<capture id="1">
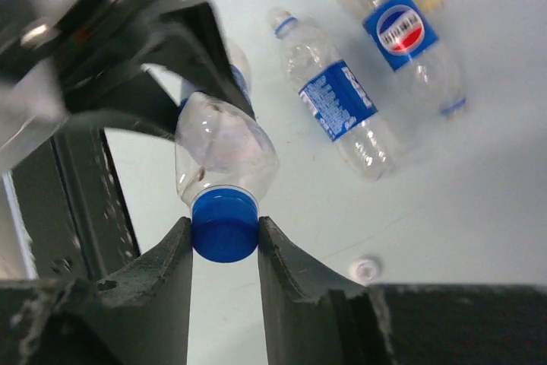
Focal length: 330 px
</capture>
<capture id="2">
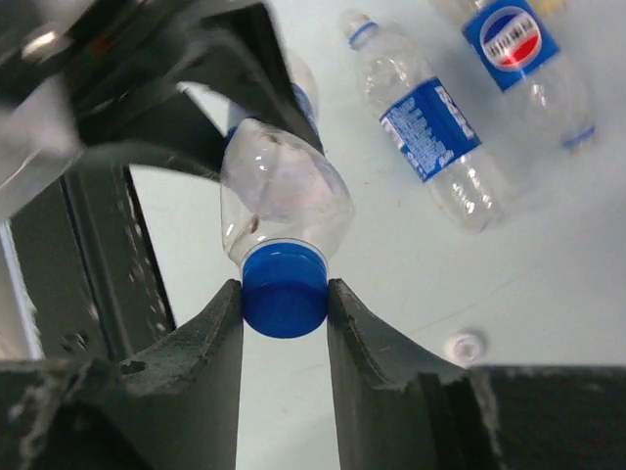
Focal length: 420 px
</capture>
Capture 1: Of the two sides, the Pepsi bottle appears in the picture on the right.
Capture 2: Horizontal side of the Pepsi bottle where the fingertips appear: left
